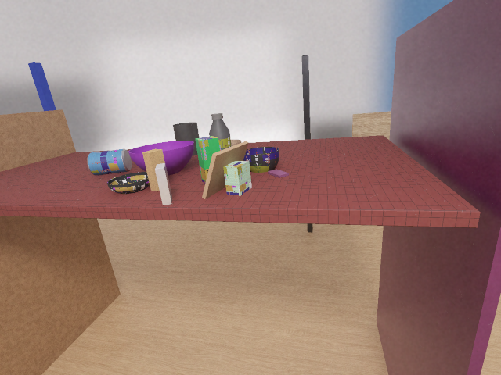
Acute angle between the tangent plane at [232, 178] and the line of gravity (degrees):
0
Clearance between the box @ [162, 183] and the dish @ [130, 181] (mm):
90
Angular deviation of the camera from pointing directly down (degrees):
71
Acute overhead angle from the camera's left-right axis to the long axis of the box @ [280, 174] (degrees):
61
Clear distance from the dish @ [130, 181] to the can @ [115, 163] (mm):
142
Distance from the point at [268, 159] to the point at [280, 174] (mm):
62
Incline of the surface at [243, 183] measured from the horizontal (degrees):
89
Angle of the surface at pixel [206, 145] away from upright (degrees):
0
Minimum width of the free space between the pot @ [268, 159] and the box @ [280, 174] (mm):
13
